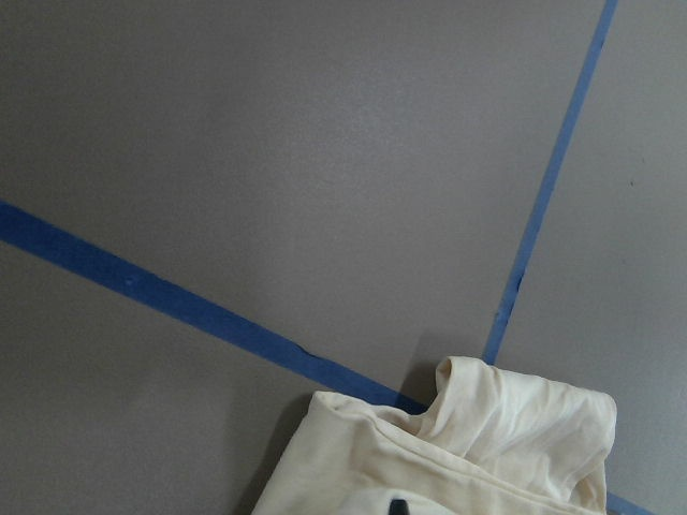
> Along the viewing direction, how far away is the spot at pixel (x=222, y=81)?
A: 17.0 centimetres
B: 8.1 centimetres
A
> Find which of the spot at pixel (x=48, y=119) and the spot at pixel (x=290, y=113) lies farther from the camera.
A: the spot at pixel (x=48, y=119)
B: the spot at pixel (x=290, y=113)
B
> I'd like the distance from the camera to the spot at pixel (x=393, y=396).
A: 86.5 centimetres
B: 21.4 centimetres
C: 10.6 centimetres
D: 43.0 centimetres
B
